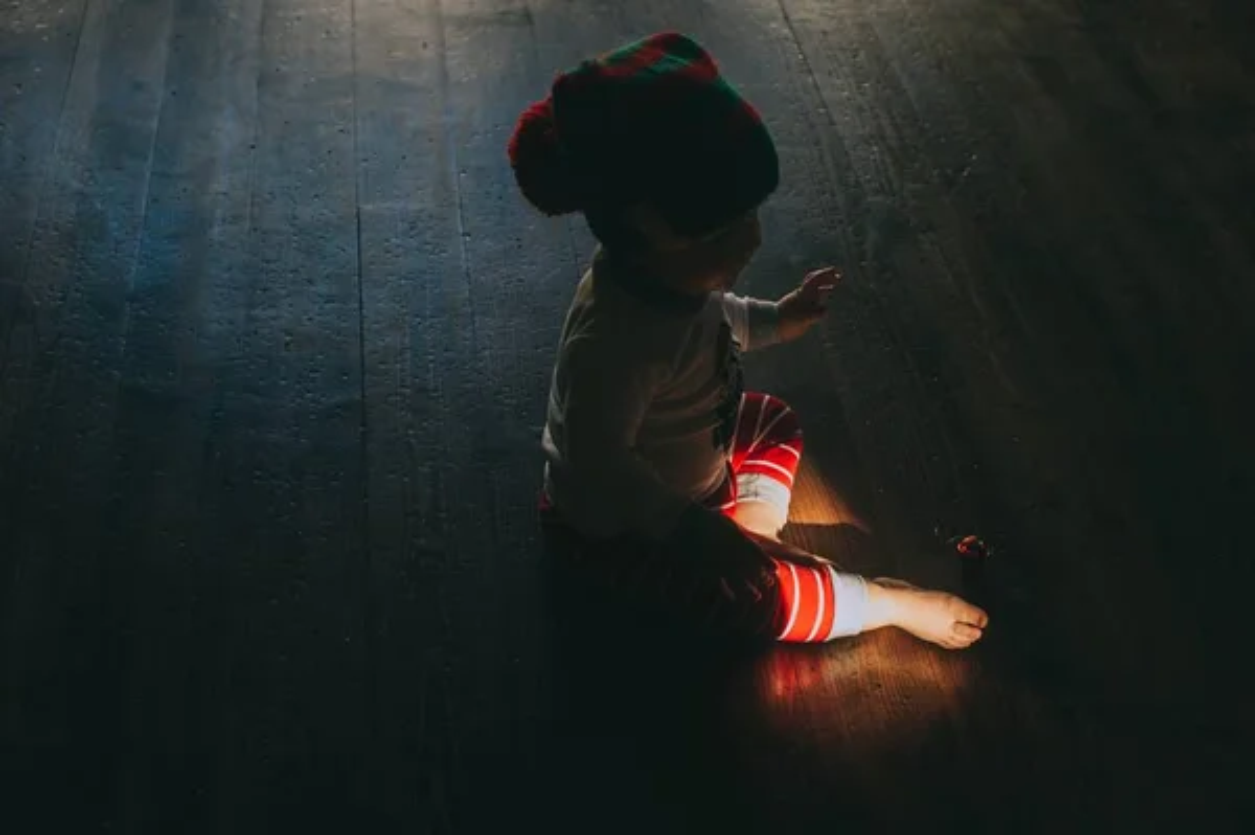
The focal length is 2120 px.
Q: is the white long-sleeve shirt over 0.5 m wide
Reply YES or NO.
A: NO
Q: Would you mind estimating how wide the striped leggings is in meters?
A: 0.21 m
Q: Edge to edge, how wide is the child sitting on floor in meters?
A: 0.23 m
